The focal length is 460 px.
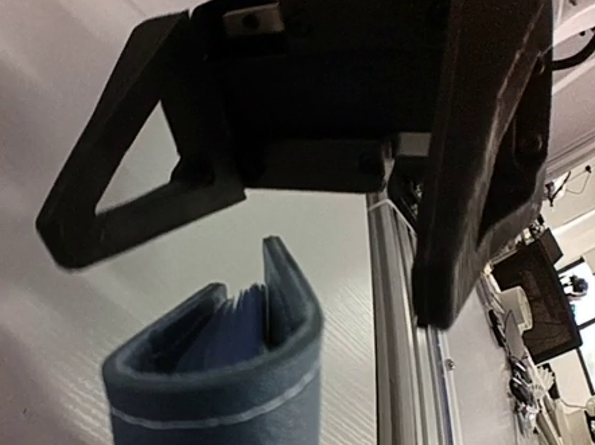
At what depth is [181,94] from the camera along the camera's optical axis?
12.8 centimetres

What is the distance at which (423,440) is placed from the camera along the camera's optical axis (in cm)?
28.1

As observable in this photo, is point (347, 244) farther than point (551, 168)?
No

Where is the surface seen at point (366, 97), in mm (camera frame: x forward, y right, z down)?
(128, 20, -36)

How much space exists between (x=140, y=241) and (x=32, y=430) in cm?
6.3

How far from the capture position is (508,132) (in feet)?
0.345

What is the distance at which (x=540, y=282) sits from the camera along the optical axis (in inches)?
72.16

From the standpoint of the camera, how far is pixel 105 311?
0.146m

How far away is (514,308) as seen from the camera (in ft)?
2.551

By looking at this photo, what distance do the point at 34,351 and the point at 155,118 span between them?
0.477ft

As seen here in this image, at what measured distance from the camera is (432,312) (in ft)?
0.247

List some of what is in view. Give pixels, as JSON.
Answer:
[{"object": "card holder", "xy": [225, 434]}]

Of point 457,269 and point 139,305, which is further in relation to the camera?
point 139,305

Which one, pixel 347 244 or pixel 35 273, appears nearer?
pixel 35 273

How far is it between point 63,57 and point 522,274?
2.090 m

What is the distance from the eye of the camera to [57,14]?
0.200m

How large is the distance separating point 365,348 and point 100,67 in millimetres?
236

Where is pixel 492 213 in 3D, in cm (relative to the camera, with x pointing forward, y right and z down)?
(10.3, 4.6, -0.3)
